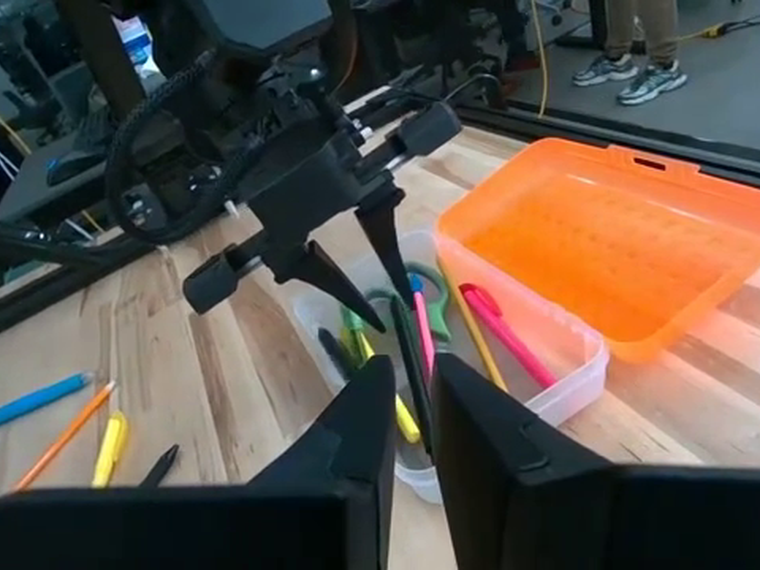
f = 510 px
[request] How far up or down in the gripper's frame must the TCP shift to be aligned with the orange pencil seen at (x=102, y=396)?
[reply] The gripper's vertical error to the orange pencil seen at (x=102, y=396), expressed in its own frame, is 202 mm down.
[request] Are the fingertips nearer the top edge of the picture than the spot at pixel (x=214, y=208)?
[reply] No.
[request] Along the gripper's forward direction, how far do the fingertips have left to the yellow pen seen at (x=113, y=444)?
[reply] About 232 mm, forward only.
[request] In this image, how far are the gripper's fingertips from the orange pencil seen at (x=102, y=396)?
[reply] About 440 mm from the orange pencil seen at (x=102, y=396).
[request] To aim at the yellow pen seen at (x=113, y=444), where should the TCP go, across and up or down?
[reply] Shift 203 mm to the left and 199 mm down.
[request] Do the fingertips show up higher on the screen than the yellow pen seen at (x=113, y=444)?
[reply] Yes.
